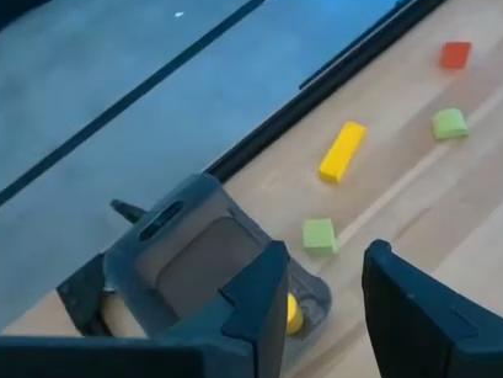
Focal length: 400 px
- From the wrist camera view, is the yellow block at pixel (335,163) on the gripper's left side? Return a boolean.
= false
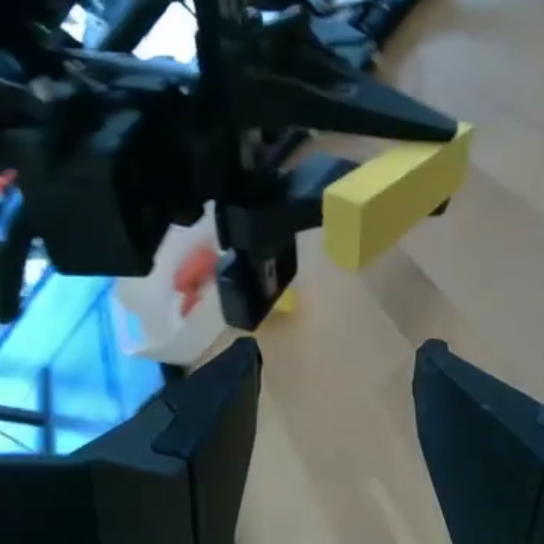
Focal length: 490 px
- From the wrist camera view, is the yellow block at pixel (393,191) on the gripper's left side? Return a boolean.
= false
